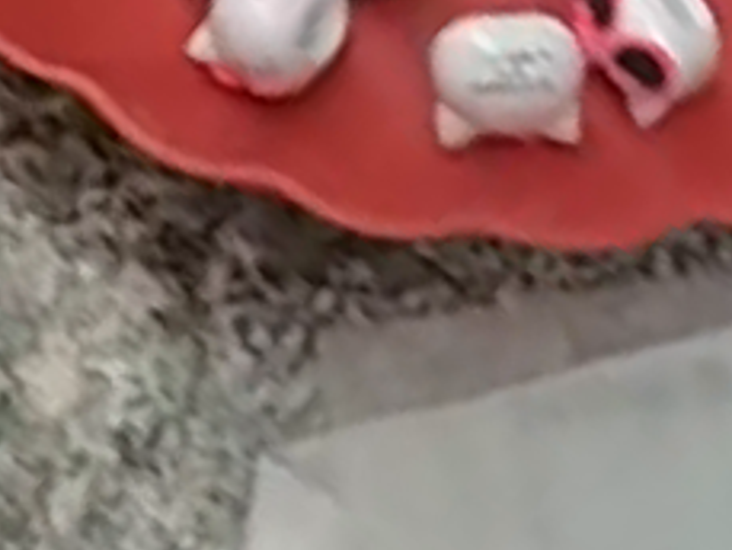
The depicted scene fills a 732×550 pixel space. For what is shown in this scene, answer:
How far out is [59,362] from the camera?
0.315 m

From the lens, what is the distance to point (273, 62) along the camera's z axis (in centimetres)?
31.4

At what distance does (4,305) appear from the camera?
1.042 feet

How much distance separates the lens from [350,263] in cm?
32.2

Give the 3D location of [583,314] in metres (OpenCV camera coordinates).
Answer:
(0.038, 0.007, 0.321)

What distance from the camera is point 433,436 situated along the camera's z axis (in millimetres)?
309

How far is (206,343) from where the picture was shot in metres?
0.316

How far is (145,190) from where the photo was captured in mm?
324

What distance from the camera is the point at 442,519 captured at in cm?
30.3

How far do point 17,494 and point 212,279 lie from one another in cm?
4.8

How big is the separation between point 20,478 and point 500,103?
101 mm

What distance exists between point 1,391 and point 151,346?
1.03 inches

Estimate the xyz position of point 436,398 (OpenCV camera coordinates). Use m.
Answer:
(0.012, 0.021, 0.315)

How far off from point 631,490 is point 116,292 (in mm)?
93

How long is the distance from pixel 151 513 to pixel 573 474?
7.0cm

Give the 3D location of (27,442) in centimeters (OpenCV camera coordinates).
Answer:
(-5.6, 2.8, 31.0)

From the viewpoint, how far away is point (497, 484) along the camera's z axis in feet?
1.002

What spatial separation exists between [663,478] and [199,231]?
3.51 inches
